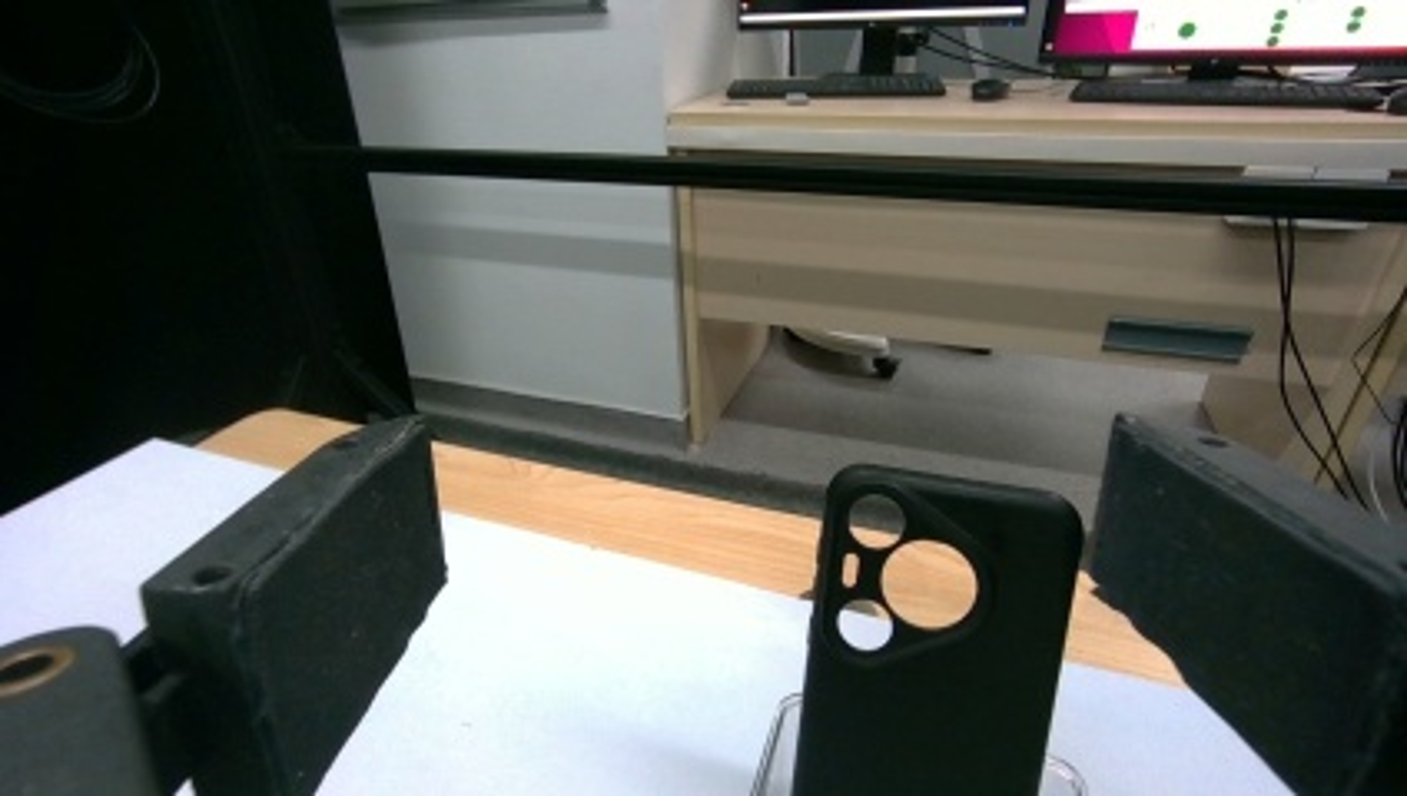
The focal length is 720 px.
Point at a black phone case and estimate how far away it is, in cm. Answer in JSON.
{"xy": [924, 708], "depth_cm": 22.8}
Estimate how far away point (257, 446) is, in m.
0.594
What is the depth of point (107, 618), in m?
0.404
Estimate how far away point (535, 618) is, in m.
0.395
